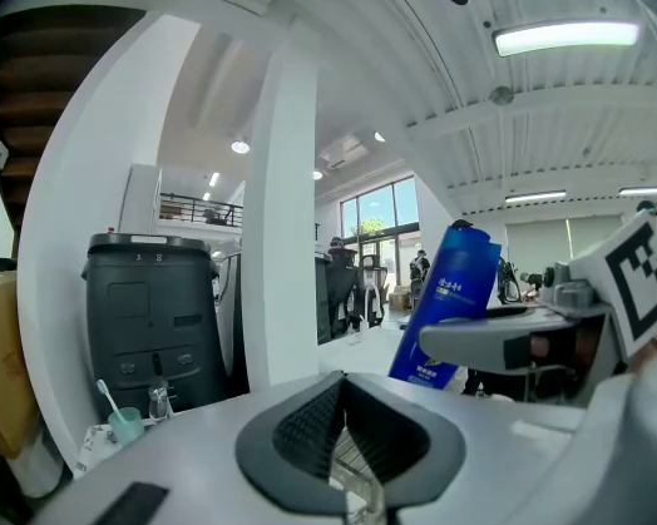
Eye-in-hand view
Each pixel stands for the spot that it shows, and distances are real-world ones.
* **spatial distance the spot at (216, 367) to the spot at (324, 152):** 6.01m.
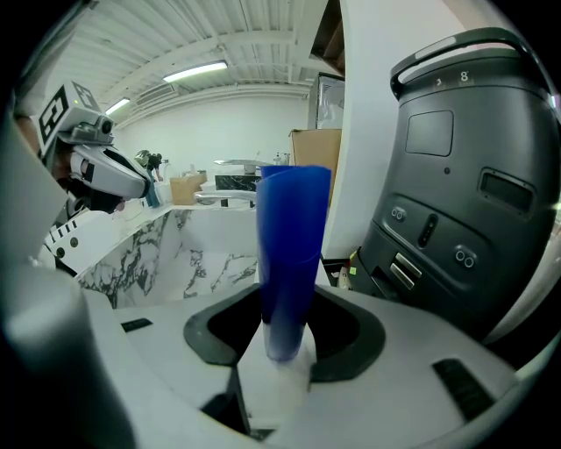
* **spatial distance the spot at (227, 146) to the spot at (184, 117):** 1.60m.
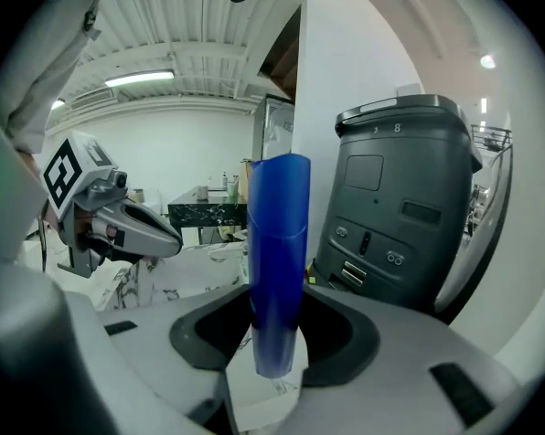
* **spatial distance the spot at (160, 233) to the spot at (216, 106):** 3.59m.
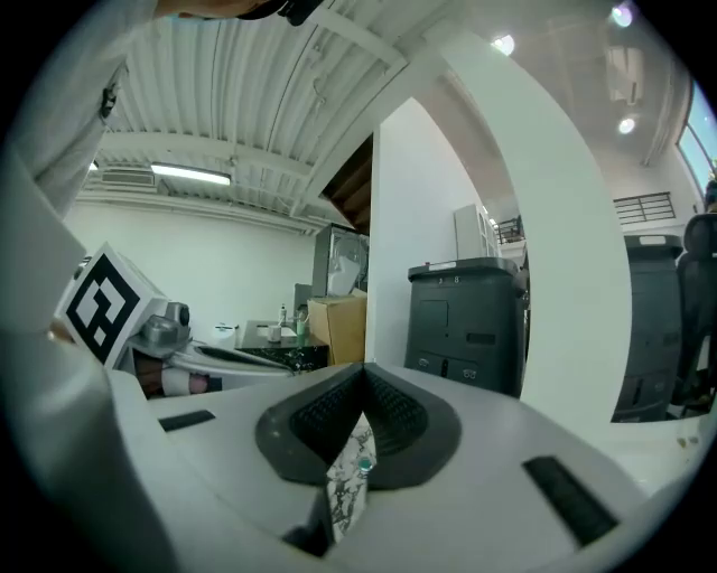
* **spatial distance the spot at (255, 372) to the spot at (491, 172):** 5.63m.
